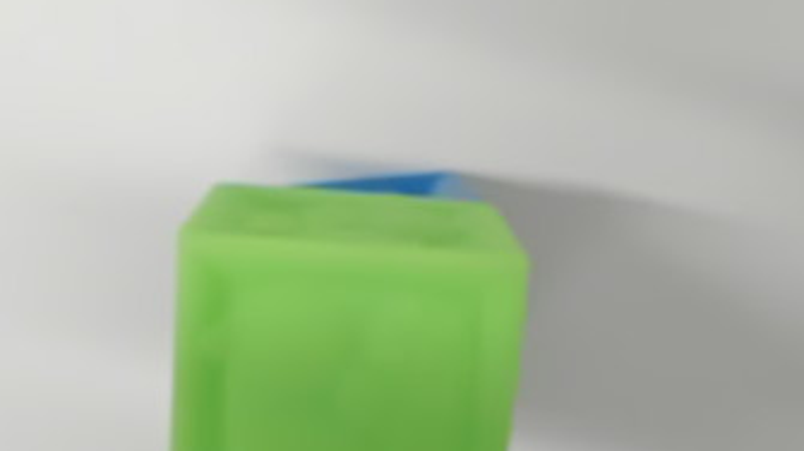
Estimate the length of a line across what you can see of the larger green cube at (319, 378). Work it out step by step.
True size ~ 5.4 cm
Opposite edges: (175, 368), (515, 392)
Apparent size = sqrt((515 - 175)**2 + (392 - 368)**2) = 341 px
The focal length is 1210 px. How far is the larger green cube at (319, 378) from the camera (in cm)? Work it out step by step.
Depth = focal length * true size / apparent size = 1210 * 5.4 / 341 = 19.2 cm
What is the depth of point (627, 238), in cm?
28.8
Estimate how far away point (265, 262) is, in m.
0.186
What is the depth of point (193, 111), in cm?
28.1
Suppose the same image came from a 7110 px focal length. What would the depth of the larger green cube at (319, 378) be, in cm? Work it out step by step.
Depth = focal length * true size / apparent size = 7110 * 5.4 / 341 = 112.6 cm
